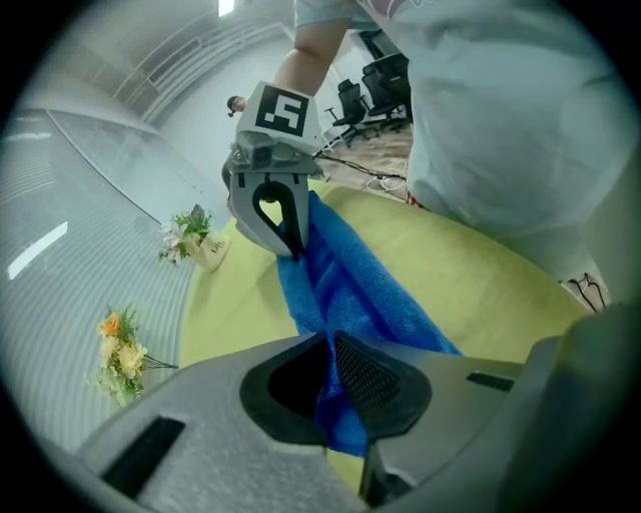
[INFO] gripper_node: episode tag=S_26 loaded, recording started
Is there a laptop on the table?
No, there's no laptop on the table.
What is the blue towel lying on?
It's on the table with the yellow-green covering.
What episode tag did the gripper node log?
S_26
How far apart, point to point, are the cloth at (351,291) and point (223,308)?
255 millimetres.
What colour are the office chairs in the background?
Black
